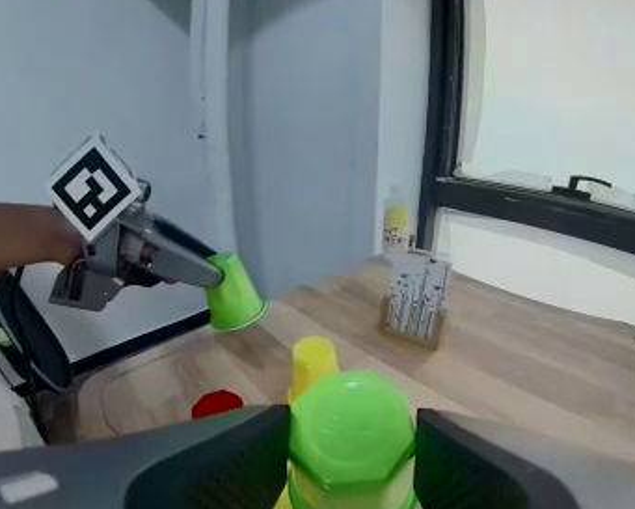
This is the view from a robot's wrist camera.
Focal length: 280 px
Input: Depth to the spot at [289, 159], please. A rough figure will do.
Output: 41 in
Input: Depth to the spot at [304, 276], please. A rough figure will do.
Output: 46 in
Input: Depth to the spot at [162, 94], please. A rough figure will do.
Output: 49 in
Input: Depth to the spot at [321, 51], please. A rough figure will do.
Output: 31 in
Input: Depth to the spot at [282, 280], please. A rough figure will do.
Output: 52 in
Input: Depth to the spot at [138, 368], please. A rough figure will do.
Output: 15 in
